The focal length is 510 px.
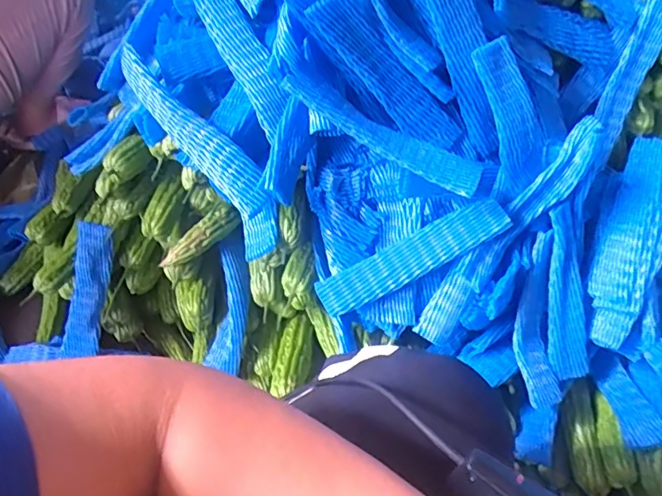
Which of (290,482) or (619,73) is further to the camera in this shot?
(619,73)

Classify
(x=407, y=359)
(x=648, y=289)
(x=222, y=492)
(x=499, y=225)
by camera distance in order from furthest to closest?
(x=648, y=289), (x=499, y=225), (x=407, y=359), (x=222, y=492)

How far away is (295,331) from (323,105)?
14.22 inches

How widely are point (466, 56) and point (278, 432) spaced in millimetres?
499

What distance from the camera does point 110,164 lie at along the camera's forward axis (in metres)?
0.67

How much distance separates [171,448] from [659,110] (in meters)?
0.89

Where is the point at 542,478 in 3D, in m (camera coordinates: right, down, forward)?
(0.311, 0.341, 0.777)

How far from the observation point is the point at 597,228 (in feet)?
2.40

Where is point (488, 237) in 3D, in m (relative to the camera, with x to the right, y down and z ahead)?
(0.189, -0.013, 0.631)

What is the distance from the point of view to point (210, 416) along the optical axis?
0.25m

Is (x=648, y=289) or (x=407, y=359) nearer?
(x=407, y=359)

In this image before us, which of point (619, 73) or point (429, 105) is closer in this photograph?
point (429, 105)

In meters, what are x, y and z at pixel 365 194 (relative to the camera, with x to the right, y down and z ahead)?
(0.043, -0.068, 0.651)

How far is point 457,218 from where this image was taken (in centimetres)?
63.1

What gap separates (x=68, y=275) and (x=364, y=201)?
44.8cm

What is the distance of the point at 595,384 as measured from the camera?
761 millimetres

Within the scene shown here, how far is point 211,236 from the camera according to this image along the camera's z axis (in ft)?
2.39

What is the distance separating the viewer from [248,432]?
25.1 cm

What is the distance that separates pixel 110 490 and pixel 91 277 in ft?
1.98

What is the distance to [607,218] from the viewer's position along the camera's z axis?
0.73m

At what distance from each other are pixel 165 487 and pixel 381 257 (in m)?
0.44

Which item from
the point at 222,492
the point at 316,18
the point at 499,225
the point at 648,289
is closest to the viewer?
the point at 222,492

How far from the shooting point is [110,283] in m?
0.79
